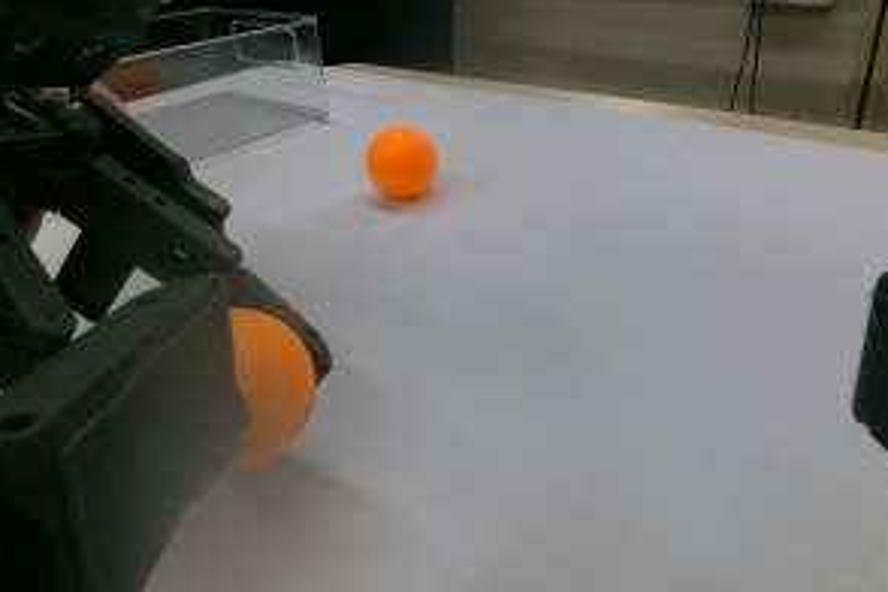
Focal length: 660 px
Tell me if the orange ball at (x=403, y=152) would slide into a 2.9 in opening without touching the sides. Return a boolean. true
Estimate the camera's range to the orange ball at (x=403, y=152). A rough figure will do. ~0.35 m
